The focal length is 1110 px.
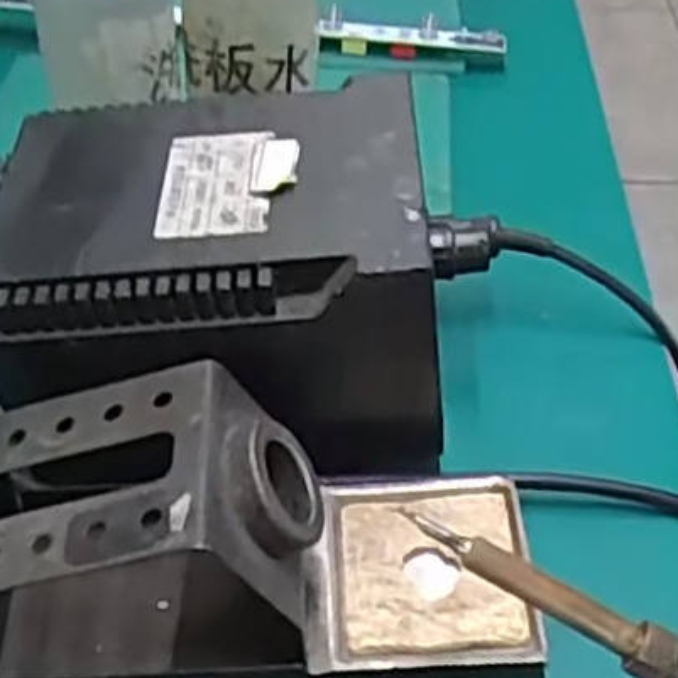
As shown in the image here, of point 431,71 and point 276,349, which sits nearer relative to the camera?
point 276,349

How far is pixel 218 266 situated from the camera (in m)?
0.33

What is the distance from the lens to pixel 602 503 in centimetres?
36.4

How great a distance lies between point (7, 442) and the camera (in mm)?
317

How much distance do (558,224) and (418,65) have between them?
11.3 centimetres

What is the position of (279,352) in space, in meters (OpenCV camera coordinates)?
(-0.019, 0.004, 0.354)

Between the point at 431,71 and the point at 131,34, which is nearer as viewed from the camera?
the point at 131,34

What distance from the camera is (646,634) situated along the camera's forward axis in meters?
0.24

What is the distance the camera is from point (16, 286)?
1.082 ft

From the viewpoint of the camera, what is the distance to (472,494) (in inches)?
13.91

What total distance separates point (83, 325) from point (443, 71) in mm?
302

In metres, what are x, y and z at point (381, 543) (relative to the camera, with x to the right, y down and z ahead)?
(0.013, 0.064, 0.345)

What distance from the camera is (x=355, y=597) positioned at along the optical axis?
0.33 metres

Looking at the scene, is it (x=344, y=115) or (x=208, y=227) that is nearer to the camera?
(x=208, y=227)

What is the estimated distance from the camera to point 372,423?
36.1cm

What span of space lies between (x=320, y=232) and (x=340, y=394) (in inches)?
2.28

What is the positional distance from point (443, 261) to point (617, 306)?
3.30 inches

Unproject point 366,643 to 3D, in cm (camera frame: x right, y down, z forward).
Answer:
(0.8, 8.8, 31.6)

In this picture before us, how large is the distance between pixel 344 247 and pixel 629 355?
0.15 metres

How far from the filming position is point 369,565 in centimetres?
33.9

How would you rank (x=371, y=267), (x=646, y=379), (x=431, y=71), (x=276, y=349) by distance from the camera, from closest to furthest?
1. (x=371, y=267)
2. (x=276, y=349)
3. (x=646, y=379)
4. (x=431, y=71)

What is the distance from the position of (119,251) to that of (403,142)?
0.324 feet

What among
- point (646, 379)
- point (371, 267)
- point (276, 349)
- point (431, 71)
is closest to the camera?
point (371, 267)
